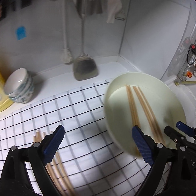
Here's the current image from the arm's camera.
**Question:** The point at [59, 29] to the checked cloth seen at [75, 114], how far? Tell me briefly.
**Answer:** 0.300 m or so.

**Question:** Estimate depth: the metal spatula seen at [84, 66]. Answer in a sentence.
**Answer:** That's 0.318 m.

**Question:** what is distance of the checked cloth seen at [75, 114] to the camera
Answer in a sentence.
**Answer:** That's 0.270 m.

